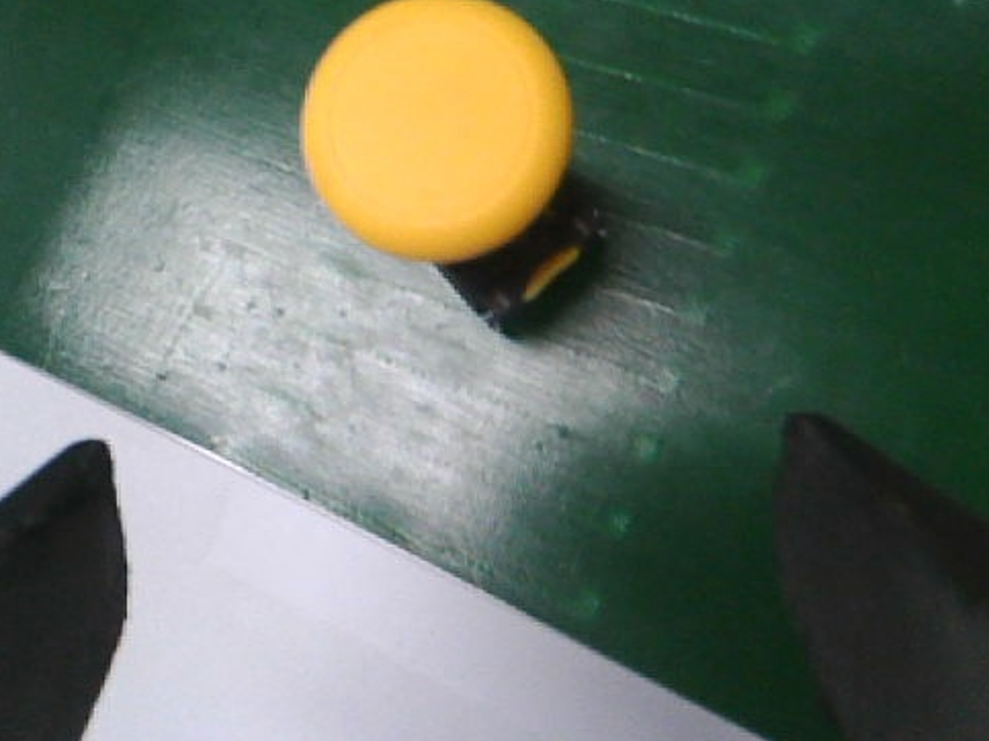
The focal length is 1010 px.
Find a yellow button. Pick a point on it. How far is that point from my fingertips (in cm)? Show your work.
Where the fingertips would meet: at (464, 506), depth ≈ 11.7 cm
Yellow button: at (437, 109), depth ≈ 13.8 cm
Ahead = object depth − fingertip depth = 13.8 − 11.7 = 2.1 cm
Right of the fingertips ≈ -0.3 cm
Down from the fingertips ≈ -4.8 cm
Total distance = √(ahead² + right² + down²) = √(2.1² + (-0.3)² + (-4.8)²) = 5.2 cm
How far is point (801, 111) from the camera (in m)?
0.20
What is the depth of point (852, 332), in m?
0.19
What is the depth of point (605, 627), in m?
0.19
